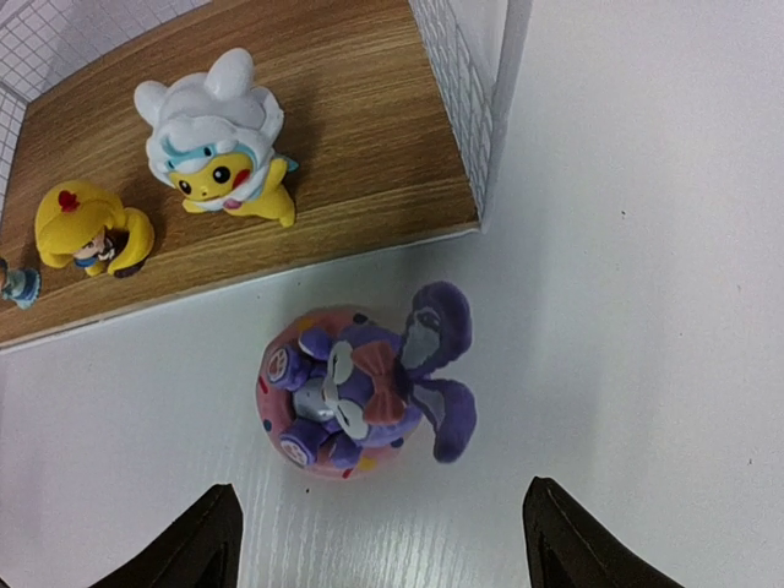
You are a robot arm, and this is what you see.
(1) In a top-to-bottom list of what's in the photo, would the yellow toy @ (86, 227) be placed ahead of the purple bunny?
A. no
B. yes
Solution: B. yes
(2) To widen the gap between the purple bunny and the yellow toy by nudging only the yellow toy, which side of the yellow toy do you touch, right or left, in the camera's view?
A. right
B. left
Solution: A. right
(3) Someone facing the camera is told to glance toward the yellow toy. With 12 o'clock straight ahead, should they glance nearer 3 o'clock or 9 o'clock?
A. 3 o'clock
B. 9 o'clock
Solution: A. 3 o'clock
